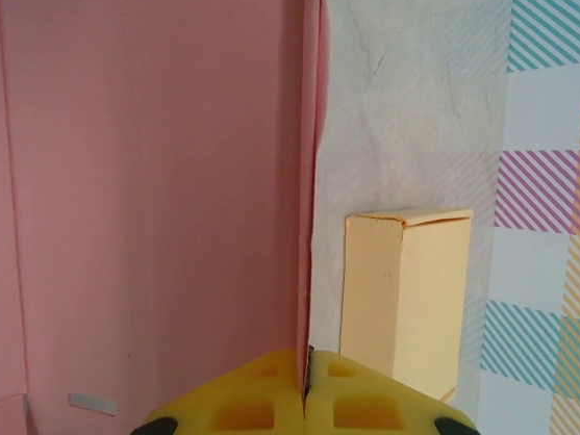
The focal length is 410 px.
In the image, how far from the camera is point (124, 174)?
117 millimetres

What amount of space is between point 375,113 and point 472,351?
12.78 inches

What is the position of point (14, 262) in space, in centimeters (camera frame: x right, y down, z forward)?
(-9.1, 1.5, 13.5)

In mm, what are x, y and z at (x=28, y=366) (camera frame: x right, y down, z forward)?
(-89, 51, 140)

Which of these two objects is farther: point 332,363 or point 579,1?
point 579,1

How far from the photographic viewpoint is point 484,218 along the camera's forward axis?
17.62 inches

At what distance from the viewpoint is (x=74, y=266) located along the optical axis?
0.420 feet

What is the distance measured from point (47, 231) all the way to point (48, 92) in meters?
0.043

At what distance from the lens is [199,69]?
0.104 m

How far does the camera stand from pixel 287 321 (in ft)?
0.331

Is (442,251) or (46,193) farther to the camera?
(442,251)

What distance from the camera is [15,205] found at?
134 millimetres

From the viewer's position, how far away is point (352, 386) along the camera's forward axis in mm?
72

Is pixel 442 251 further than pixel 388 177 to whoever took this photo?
No

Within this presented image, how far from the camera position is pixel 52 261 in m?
0.131

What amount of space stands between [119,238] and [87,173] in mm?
22

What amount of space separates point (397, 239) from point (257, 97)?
0.558 feet

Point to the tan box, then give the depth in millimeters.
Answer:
(402,291), 251 millimeters
